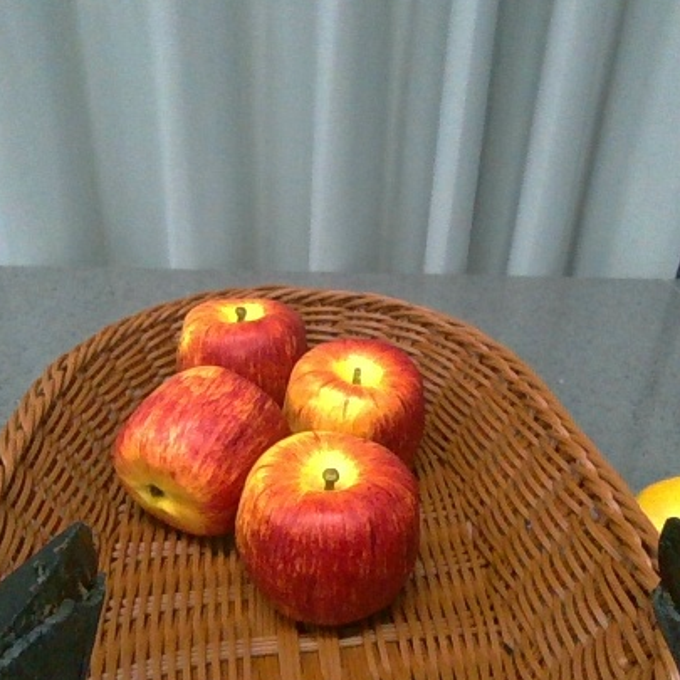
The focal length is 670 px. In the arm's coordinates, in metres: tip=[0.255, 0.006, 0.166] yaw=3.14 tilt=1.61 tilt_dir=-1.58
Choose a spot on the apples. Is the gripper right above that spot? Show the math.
Apples: at (328, 523)
Spot straight below the gripper: below the picture
Gap right in the picture ≈ 0.000 m
Gap up in the picture ≈ 0.098 m
Picture right, in the arm's axes = (cos(yaw), sin(yaw)) = (cos(3.14), sin(3.14)) = (-1.000, 0.002)
Picture up, in the arm's axes = (-sin(yaw), cos(yaw)) = (-0.002, -1.000)
Move = gap right × picture right + gap up × picture up = 0.000 × (-1.000, 0.002) + 0.098 × (-0.002, -1.000) = (0.000, -0.098) m
New position = tip + move = (0.255, 0.006) + (0.000, -0.098) = (0.255, -0.092) m
Distance to move = √(0.000² + (-0.098)²) = 0.098 m
Lined up (within 0.02 m)? 0.098 ≥ 0.02, so no
